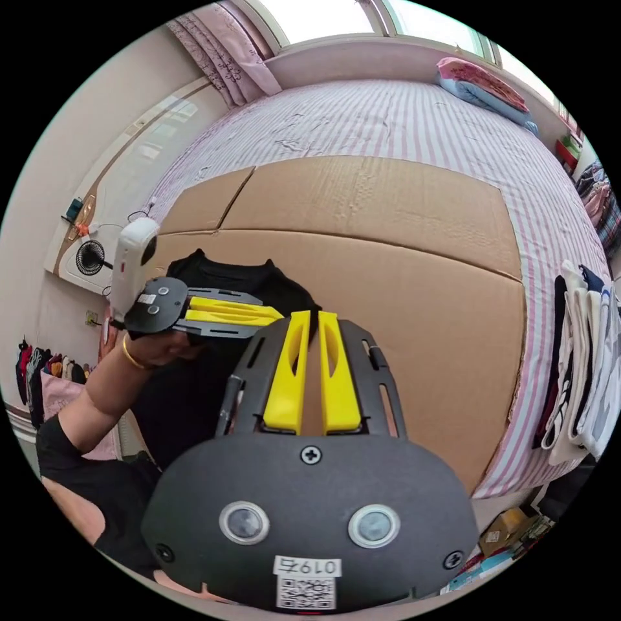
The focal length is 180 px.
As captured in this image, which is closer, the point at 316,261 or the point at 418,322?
the point at 418,322

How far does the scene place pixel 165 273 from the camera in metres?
0.546

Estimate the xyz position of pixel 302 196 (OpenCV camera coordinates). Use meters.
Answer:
(-0.026, -0.296, 0.407)

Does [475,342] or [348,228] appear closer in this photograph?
[475,342]

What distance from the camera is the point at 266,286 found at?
1.190ft

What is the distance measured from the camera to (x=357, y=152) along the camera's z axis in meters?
0.438

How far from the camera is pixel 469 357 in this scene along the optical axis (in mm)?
226

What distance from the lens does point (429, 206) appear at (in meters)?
0.304

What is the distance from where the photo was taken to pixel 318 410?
280 millimetres

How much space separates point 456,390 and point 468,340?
8.4cm

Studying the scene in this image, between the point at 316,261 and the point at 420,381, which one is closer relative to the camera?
the point at 420,381

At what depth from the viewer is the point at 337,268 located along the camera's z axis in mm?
333

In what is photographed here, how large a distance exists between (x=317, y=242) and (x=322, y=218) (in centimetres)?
6.7

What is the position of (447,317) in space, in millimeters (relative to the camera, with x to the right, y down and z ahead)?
(223, 6, 253)

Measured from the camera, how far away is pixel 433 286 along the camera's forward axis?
272mm

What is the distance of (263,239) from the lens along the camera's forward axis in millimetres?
409

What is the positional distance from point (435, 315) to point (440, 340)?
42 millimetres

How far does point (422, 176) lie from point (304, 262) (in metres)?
0.372

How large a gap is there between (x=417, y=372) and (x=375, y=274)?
18.0cm

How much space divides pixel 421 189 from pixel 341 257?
0.265m

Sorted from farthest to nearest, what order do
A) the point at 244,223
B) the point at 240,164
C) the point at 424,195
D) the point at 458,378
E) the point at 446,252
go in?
the point at 240,164 > the point at 244,223 > the point at 424,195 > the point at 446,252 > the point at 458,378

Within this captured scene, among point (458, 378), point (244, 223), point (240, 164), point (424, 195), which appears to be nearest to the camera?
point (458, 378)

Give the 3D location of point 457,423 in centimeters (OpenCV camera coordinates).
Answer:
(23.3, 17.6, 20.4)
